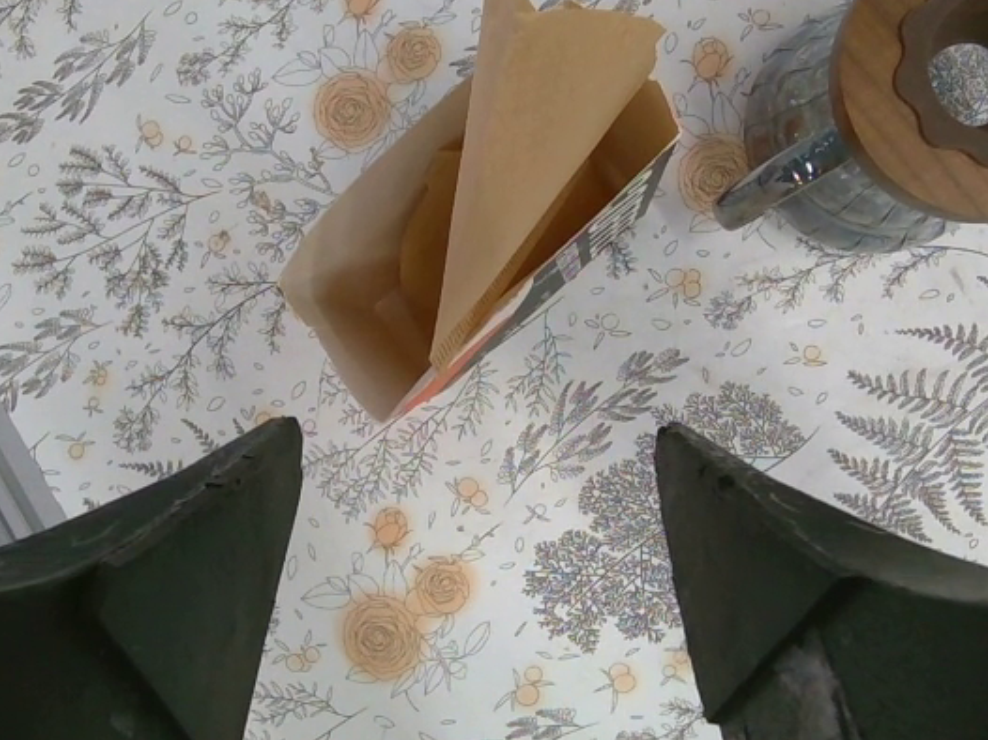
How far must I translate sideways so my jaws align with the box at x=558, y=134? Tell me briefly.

2.0 cm right or so.

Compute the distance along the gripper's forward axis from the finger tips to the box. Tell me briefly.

Looks like 7.4 cm.

